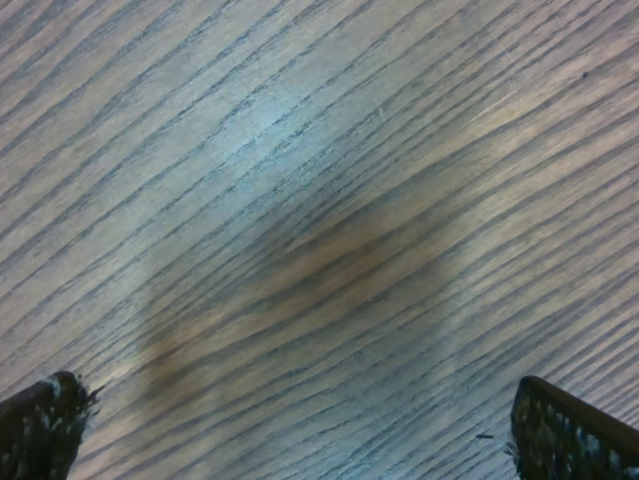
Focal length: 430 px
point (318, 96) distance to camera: 5.8 in
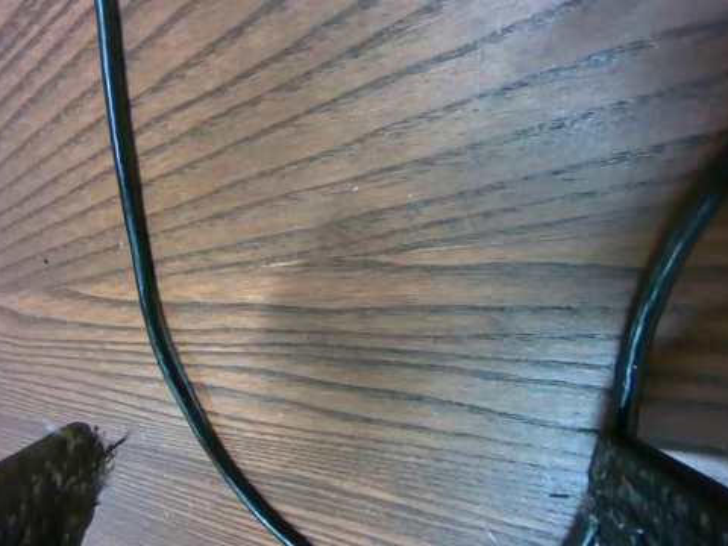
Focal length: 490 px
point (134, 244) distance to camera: 6.1 in
